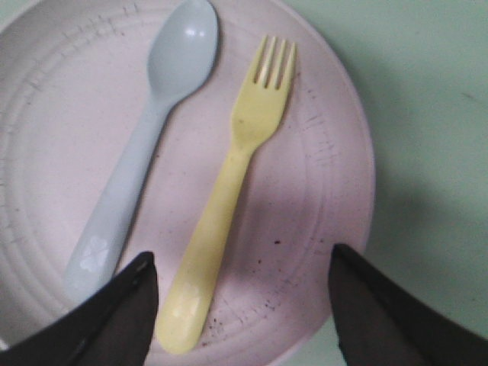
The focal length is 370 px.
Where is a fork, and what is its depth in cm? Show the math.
Position in the image: (260, 104)
Edges: (167, 352), (284, 40)
Apparent span = sqrt((284 - 167)**2 + (352 - 40)**2) = 333 px
Real span ~ 16.1 cm
Distance from the camera = focal length * real span / apparent span = 370 * 16.1 / 333 = 17.9 cm
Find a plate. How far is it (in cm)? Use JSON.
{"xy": [73, 83], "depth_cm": 19.4}
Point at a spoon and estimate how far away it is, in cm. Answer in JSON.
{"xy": [181, 55], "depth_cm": 18.8}
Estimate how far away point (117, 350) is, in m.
0.080
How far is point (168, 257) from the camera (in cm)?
19.1
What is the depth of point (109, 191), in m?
0.185
